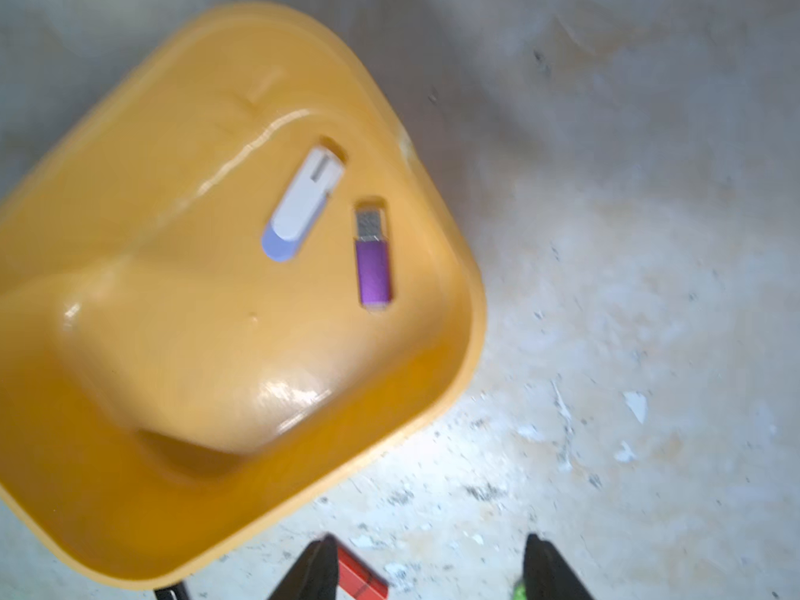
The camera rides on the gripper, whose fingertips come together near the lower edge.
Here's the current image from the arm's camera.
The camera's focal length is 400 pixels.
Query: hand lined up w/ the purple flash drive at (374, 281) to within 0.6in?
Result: No.
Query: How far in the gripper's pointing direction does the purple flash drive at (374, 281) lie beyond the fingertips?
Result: 14.2cm.
